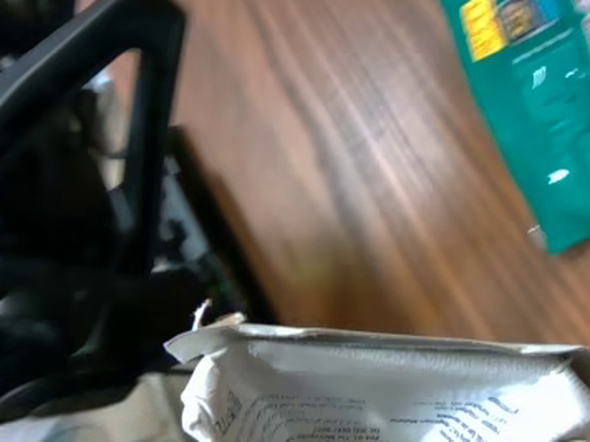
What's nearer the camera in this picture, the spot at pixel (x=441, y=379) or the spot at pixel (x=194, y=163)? spot at pixel (x=441, y=379)
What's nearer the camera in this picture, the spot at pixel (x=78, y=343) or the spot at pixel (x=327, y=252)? spot at pixel (x=78, y=343)
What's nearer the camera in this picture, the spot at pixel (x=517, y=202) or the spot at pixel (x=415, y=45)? spot at pixel (x=517, y=202)
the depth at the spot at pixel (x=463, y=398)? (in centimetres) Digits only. 7.8
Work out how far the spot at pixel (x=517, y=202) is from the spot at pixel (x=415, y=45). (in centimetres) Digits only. 9.1
